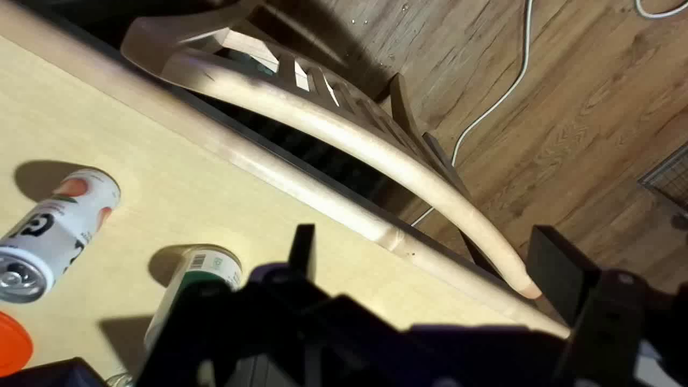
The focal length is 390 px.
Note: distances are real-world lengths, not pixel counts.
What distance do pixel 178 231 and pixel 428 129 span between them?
0.981 metres

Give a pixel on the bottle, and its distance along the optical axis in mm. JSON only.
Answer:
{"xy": [210, 268], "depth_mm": 468}

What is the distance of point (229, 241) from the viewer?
0.502 metres

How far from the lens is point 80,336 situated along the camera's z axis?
57.4cm

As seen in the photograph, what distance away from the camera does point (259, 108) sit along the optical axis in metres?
0.304

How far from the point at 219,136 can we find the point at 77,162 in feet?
0.518

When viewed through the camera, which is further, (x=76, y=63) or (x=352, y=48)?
(x=352, y=48)

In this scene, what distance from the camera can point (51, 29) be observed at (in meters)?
0.372

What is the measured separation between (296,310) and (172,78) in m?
0.257

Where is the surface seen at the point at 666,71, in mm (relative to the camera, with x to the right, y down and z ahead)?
(1003, -388, 1242)

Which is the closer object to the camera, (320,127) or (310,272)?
(310,272)

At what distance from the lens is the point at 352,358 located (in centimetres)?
8.1

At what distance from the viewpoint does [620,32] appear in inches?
46.25

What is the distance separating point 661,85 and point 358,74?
977mm

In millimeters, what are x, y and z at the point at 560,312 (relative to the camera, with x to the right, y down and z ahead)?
(73, 41, 136)

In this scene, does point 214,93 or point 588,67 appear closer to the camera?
point 214,93

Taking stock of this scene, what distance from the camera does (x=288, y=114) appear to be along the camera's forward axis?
304mm

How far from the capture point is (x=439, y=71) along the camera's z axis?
1.208 meters
